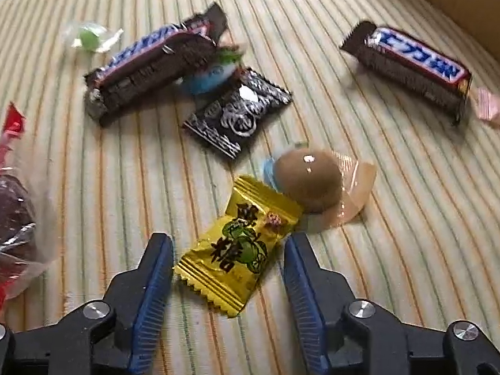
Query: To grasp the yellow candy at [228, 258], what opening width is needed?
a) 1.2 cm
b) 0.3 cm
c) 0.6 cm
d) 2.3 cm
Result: d
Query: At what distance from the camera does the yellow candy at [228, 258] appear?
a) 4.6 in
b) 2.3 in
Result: a
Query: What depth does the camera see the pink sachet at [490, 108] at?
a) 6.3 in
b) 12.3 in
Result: a
